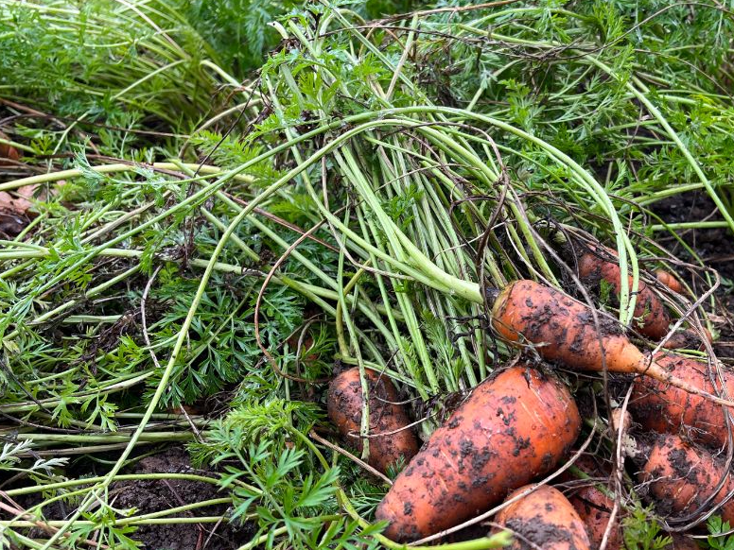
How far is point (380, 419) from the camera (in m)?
0.547
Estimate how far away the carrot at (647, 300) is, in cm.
58.0
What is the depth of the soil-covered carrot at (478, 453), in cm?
47.6
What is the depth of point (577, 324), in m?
0.497
